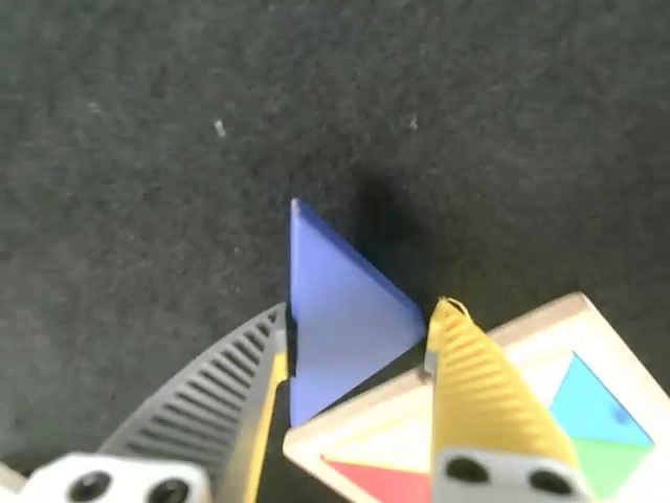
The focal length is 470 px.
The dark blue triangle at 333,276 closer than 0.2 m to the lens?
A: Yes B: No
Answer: A
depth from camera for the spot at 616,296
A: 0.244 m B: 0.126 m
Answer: B
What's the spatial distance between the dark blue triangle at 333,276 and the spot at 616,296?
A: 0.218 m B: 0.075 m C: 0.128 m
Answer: B
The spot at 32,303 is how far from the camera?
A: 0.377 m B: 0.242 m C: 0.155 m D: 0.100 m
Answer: C
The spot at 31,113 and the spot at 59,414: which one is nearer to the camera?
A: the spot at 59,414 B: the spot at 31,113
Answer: B
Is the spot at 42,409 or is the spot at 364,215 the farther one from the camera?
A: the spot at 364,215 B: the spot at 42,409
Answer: B
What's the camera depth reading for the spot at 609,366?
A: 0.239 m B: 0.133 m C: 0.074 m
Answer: B
